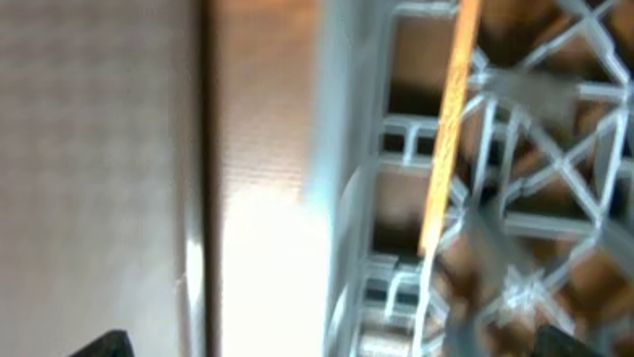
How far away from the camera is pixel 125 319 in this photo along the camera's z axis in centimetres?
27.0

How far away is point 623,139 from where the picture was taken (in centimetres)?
20.2

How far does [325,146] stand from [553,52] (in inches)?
4.63

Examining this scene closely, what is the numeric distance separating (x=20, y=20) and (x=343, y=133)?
0.191 meters

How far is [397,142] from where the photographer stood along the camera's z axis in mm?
219

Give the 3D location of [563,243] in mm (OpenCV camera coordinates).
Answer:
(103, 27, 216)

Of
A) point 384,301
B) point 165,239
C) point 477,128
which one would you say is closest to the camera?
point 477,128

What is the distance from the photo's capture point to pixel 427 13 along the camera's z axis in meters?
0.211

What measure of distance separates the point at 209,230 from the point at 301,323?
0.064m

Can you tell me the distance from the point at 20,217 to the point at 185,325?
100mm

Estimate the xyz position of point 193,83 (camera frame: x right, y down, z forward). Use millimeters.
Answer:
(-56, -43, 238)

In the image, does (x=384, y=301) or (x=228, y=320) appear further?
(x=228, y=320)

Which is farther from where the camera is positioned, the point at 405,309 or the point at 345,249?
the point at 405,309

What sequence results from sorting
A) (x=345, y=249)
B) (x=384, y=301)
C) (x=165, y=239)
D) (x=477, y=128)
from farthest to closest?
(x=165, y=239) > (x=384, y=301) > (x=477, y=128) > (x=345, y=249)

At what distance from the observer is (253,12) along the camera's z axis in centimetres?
22.7

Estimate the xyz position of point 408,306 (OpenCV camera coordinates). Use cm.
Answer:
(4.1, 5.7, 23.3)

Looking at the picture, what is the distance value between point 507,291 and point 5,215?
24.4 cm

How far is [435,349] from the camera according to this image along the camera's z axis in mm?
238

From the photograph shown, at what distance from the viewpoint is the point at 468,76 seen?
205mm

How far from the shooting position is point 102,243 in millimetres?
262

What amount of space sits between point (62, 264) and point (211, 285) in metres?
0.080

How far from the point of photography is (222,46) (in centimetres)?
23.2

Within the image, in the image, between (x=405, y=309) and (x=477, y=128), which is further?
(x=405, y=309)
